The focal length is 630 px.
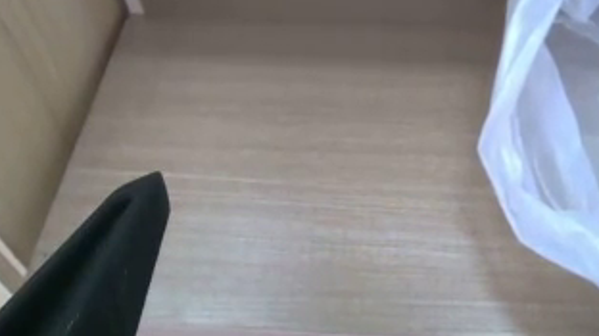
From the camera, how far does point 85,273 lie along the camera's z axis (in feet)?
0.34

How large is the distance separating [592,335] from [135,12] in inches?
20.00

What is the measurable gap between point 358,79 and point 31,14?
27.0 cm

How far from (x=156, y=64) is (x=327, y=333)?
1.026 ft

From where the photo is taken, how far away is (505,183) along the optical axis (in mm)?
437

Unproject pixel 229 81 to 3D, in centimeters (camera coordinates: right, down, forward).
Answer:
(-6.1, -7.6, 58.7)

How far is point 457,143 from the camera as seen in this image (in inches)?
20.79

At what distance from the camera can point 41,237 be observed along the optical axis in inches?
19.61

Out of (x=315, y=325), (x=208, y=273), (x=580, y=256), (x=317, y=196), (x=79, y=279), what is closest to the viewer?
(x=79, y=279)

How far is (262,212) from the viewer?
49.6cm

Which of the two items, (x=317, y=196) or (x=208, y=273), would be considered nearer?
(x=208, y=273)

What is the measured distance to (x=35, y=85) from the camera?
1.714ft

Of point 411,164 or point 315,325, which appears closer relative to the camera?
point 315,325

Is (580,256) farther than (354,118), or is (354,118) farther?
(354,118)

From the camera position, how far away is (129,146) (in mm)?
545

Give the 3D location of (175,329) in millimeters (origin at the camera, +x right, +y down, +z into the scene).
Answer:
(-85, 114, 444)

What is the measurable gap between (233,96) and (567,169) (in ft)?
0.95

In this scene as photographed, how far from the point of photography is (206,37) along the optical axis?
0.63m

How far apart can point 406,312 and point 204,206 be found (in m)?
0.18

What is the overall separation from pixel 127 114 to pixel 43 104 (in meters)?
0.07

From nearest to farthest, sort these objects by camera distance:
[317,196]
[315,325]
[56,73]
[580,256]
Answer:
[580,256] → [315,325] → [317,196] → [56,73]

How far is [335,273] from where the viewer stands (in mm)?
457

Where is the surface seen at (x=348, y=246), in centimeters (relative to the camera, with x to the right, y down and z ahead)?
(3.8, 6.0, 47.0)
